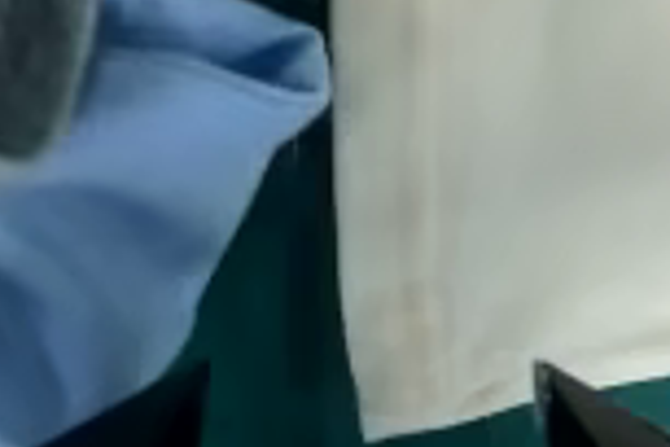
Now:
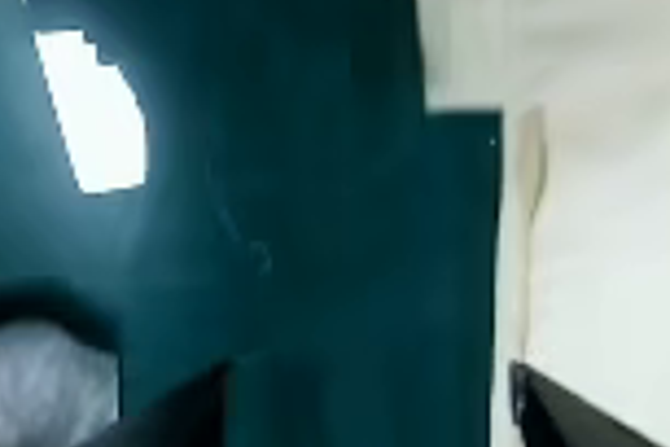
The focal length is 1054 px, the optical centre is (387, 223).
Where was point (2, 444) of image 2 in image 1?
out of view
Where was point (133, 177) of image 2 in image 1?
out of view
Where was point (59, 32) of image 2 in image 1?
out of view
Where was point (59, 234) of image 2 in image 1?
out of view
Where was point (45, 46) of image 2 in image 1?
out of view
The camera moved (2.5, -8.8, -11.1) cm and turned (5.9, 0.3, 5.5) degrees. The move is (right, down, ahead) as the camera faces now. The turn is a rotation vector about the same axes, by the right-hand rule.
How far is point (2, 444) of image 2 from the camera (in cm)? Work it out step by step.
Match in image 1: out of view, so can't triangulate
Depth by eye ≈ 23.4 cm
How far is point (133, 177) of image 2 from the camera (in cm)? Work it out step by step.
Match in image 1: out of view, so can't triangulate
Depth by eye ≈ 24.1 cm
